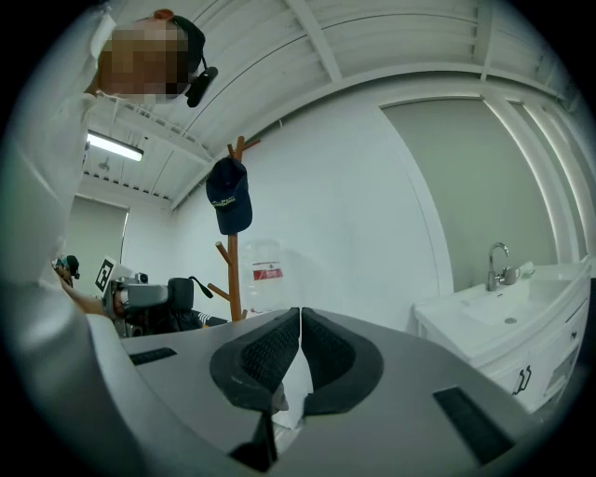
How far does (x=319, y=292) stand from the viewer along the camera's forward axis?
88.3 cm

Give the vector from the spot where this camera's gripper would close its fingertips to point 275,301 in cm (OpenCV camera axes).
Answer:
(-15.4, 34.8, 74.4)

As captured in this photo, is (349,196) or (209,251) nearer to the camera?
(349,196)

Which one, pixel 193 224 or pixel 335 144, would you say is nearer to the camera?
pixel 335 144

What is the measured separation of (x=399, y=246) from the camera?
2.342 ft

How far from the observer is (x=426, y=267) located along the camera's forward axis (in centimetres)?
62.4

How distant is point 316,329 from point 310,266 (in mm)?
864

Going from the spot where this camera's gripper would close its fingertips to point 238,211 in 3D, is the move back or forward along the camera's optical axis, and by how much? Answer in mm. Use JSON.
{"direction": "forward", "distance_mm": 323}

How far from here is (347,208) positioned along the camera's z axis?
89.0 cm

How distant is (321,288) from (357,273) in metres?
0.246

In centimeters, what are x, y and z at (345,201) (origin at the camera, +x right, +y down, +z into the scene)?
(30.5, -24.9, 90.2)

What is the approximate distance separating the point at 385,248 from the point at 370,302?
0.328m

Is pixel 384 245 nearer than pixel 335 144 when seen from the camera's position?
Yes

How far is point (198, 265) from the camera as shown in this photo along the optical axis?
1664 millimetres

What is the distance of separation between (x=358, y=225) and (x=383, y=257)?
241 mm

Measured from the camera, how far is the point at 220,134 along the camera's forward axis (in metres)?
1.462

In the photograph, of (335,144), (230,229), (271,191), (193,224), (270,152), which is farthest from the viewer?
(193,224)

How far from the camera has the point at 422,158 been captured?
760mm

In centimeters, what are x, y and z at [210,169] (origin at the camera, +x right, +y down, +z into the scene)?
(-133.1, -103.9, 176.4)

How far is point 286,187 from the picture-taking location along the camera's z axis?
1153mm

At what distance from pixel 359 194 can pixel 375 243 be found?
33.9 cm

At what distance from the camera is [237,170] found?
437mm

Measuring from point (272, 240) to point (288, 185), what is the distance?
0.526m

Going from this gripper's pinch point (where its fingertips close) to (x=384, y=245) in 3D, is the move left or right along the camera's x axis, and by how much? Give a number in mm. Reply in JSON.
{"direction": "right", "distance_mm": 498}

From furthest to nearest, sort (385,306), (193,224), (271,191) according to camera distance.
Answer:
(193,224), (271,191), (385,306)

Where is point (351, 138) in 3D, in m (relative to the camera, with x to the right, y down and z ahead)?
(0.409, -0.805, 0.951)

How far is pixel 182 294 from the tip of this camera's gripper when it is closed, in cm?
18.0
